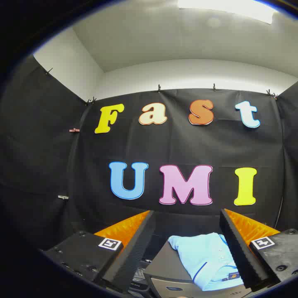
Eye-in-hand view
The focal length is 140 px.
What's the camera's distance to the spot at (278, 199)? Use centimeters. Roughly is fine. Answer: It's 59 centimeters away.
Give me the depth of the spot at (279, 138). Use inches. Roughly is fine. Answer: That's 28 inches.
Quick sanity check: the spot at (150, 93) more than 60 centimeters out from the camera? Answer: Yes.
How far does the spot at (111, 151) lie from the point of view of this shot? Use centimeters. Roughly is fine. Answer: Its depth is about 113 centimeters.
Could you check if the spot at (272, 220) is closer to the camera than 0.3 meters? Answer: No.
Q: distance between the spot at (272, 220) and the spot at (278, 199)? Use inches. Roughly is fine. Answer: Straight line: 8 inches.
